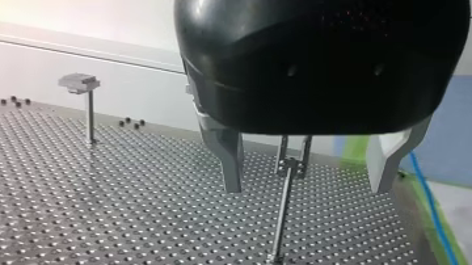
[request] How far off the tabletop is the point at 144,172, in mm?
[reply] About 0 millimeters
